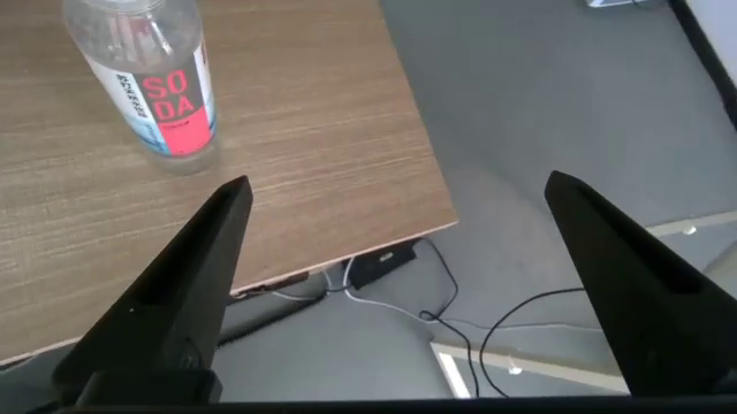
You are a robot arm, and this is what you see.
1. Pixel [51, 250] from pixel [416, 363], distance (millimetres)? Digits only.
1016
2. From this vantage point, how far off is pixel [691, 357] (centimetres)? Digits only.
6.5
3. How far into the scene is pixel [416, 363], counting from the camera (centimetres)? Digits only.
110.7
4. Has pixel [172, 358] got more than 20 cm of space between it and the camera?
No.
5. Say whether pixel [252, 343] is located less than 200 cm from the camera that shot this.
Yes.
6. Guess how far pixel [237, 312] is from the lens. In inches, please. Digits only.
40.0
